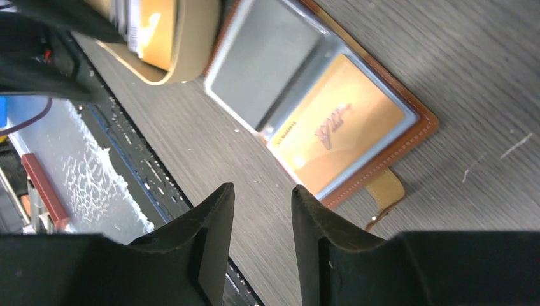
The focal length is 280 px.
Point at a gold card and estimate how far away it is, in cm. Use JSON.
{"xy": [346, 115], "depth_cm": 17.0}
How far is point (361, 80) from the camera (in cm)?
15.9
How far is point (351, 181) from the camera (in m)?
0.182
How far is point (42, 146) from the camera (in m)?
0.632
